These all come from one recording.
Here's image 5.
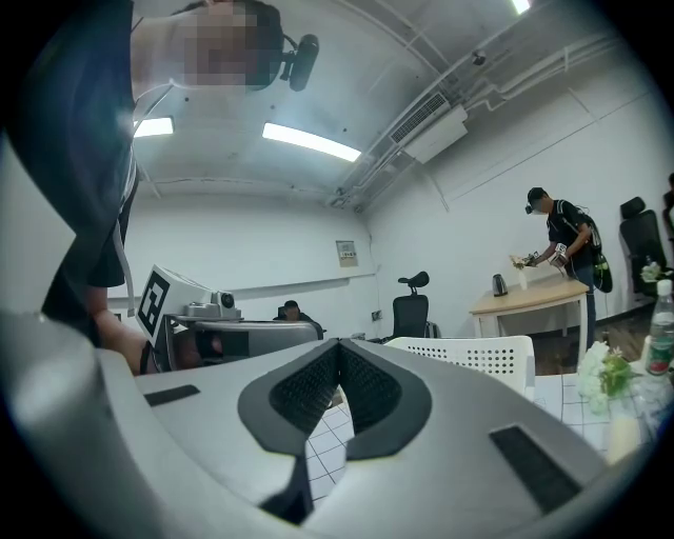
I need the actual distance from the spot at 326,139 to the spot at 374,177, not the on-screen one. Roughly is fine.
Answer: 5 feet
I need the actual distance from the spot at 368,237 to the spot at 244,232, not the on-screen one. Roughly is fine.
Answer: 9 feet
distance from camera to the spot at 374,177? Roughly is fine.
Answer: 9 feet
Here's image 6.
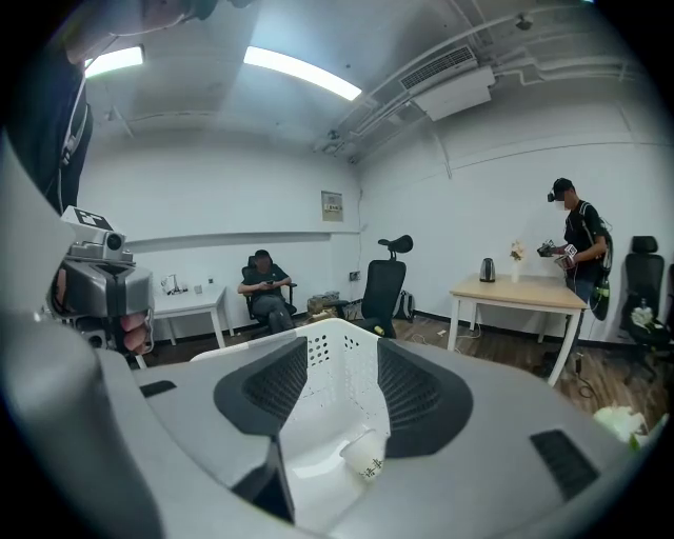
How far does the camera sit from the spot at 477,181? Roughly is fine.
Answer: 5 feet
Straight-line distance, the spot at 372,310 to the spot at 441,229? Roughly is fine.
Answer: 5 feet
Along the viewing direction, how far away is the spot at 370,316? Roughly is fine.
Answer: 4 feet
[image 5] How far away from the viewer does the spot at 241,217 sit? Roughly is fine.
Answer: 8 feet
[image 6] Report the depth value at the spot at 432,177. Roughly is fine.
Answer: 7 feet
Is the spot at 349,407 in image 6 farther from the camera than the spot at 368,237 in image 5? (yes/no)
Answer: no
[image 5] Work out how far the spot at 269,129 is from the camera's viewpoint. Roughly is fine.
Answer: 4 feet
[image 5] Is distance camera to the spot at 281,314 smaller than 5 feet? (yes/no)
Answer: no
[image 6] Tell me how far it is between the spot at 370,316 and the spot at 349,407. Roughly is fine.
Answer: 4 feet
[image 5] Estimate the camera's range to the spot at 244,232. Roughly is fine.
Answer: 8 feet
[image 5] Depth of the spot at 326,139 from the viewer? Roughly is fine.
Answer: 5 feet
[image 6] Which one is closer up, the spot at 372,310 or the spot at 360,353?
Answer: the spot at 360,353
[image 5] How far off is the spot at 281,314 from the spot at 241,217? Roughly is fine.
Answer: 6 feet
